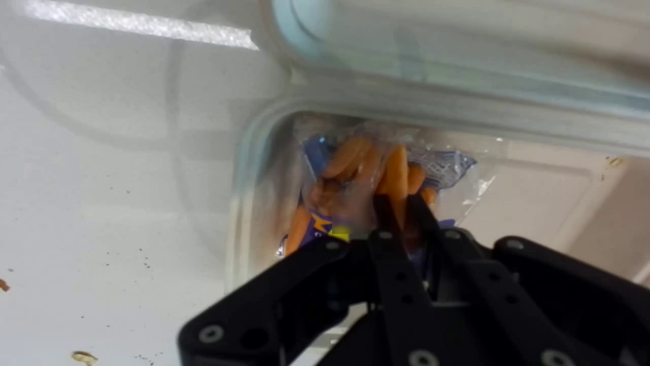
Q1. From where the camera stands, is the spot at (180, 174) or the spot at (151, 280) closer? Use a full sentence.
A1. Comparing how far the spot at (180, 174) and the spot at (151, 280) are from the camera, the nearer is the spot at (180, 174).

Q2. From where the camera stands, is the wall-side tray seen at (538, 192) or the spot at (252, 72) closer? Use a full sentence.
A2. Comparing how far the wall-side tray seen at (538, 192) and the spot at (252, 72) are from the camera, the nearer is the spot at (252, 72).

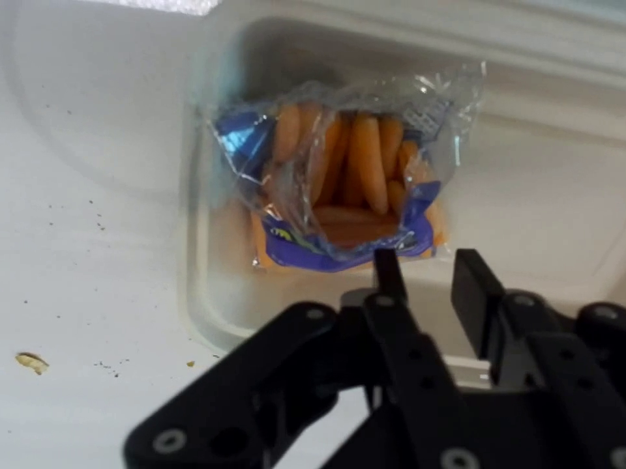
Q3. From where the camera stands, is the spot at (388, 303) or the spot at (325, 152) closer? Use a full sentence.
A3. Comparing how far the spot at (388, 303) and the spot at (325, 152) are from the camera, the nearer is the spot at (388, 303).

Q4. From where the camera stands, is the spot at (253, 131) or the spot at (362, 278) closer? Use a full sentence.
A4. Comparing how far the spot at (253, 131) and the spot at (362, 278) are from the camera, the nearer is the spot at (253, 131).

